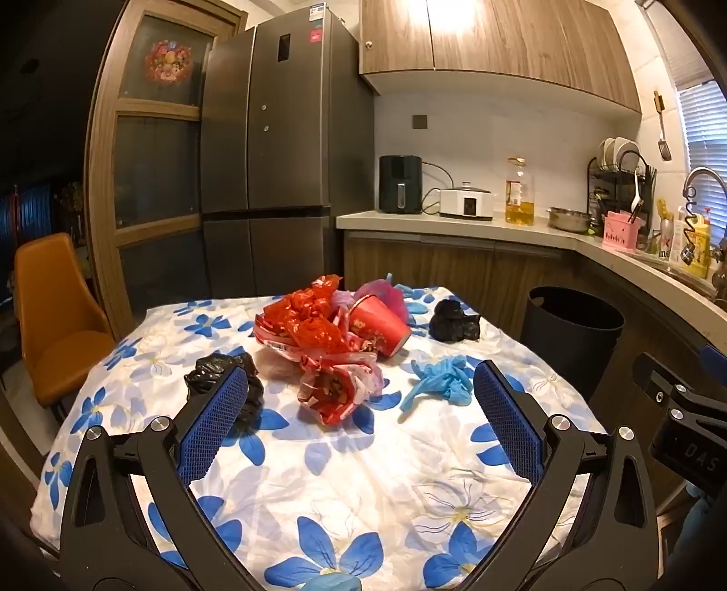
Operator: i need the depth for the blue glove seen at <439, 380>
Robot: The camera sees the blue glove seen at <439, 380> at a depth of 0.315 m.
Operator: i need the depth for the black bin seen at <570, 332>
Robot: The camera sees the black bin seen at <570, 332> at a depth of 0.346 m.
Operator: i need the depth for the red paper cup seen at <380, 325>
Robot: The camera sees the red paper cup seen at <380, 325> at a depth of 0.383 m.
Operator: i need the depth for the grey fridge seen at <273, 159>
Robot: The camera sees the grey fridge seen at <273, 159> at a depth of 0.973 m.
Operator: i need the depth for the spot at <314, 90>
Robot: The camera sees the spot at <314, 90> at a depth of 0.831 m.
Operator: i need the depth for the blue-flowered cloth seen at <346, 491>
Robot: The camera sees the blue-flowered cloth seen at <346, 491> at a depth of 0.202 m.
